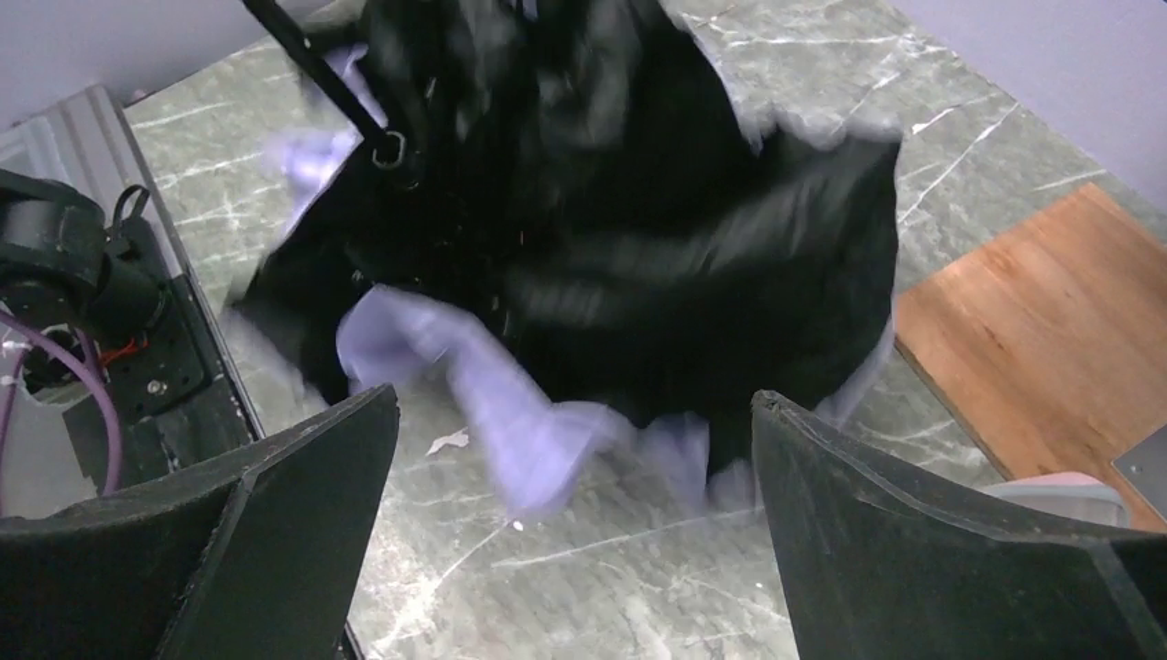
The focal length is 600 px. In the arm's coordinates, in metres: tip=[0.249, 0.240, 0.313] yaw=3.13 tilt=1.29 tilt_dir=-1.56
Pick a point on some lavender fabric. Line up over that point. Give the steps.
Lavender fabric: pixel (402, 333)
Spot straight below the gripper: (621, 524)
Offset right in the image ≈ -0.102 m
Offset up in the image ≈ 0.075 m
Image right, in the arm's axes = (cos(yaw), sin(yaw)) = (cos(3.13), sin(3.13)) = (-1.000, 0.012)
Image up, in the arm's axes = (-sin(yaw), cos(yaw)) = (-0.012, -1.000)
Move = offset right · image right + offset up · image up = -0.102 · (-1.000, 0.012) + 0.075 · (-0.012, -1.000) = (0.101, -0.076) m
Goal = tip + move = (0.249, 0.240) + (0.101, -0.076) = (0.350, 0.164) m
Length of the move = √(0.101² + (-0.076)²) = 0.126 m
Lined up already (within 0.02 m)? 0.126 ≥ 0.02, so no
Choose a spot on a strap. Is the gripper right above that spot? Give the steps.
Strap: pixel (387, 140)
Spot straight below the gripper: (621, 524)
Offset right in the image ≈ -0.103 m
Offset up in the image ≈ 0.159 m
Image right, in the arm's axes = (cos(yaw), sin(yaw)) = (cos(3.13), sin(3.13)) = (-1.000, 0.012)
Image up, in the arm's axes = (-sin(yaw), cos(yaw)) = (-0.012, -1.000)
Move = offset right · image right + offset up · image up = -0.103 · (-1.000, 0.012) + 0.159 · (-0.012, -1.000) = (0.101, -0.160) m
Goal = tip + move = (0.249, 0.240) + (0.101, -0.160) = (0.350, 0.080) m
Length of the move = √(0.101² + (-0.160)²) = 0.189 m
Lined up (within 0.02 m)? 0.189 ≥ 0.02, so no
